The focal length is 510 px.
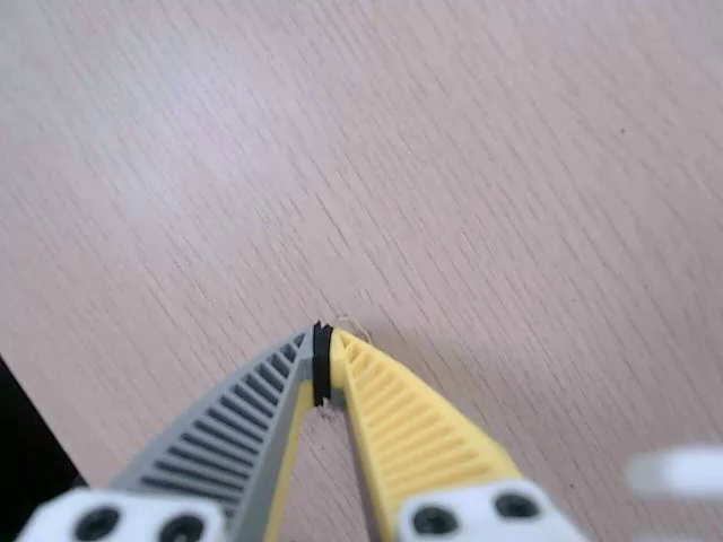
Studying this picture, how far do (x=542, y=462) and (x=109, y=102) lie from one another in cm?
14.9

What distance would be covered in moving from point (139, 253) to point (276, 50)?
6.5 centimetres

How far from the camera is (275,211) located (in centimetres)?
13.5

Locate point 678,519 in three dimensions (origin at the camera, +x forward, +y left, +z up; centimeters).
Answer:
(13.3, -8.6, -6.6)

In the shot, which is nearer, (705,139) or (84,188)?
(705,139)

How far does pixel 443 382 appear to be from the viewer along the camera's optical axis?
0.446 ft

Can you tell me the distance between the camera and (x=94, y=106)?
0.451 ft

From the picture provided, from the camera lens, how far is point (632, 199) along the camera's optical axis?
0.407 ft

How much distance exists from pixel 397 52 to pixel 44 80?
0.094m

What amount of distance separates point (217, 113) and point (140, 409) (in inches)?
3.38

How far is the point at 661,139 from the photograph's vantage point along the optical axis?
0.122 m

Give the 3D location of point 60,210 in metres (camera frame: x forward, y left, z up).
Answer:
(0.143, 0.080, 0.015)

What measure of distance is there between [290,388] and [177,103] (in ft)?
0.267

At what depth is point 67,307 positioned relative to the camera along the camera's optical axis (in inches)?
5.76

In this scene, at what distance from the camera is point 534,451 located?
0.135m

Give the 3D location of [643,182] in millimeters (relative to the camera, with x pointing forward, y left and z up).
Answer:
(123, -70, 20)

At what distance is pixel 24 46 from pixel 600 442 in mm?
184

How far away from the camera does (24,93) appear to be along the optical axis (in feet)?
0.456

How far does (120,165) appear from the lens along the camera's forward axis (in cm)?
13.9
